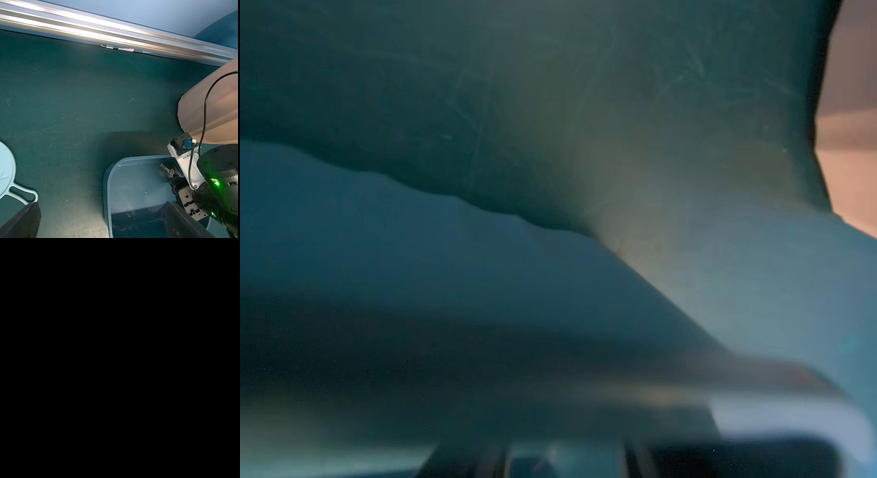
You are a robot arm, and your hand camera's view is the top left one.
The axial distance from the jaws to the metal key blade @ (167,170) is 20 centimeters.
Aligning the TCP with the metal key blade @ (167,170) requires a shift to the right.
